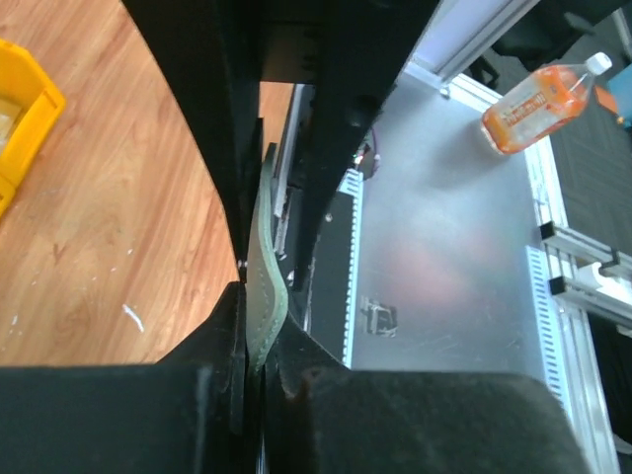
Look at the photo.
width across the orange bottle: 103 millimetres
